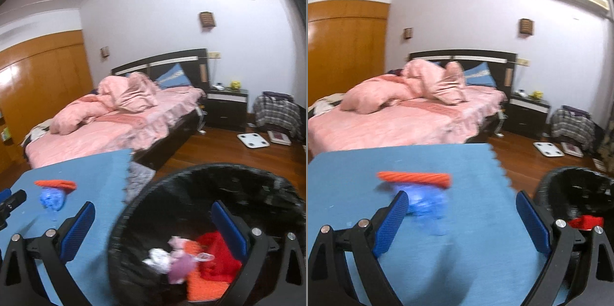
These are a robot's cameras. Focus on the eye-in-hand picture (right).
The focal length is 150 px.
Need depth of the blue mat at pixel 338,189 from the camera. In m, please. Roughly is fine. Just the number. 0.25
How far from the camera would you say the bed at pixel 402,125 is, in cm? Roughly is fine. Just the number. 68
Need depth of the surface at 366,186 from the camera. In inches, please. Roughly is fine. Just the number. 11
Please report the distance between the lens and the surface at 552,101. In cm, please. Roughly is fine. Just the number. 170
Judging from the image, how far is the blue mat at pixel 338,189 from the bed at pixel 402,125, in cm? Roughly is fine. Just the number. 49
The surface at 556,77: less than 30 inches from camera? nope
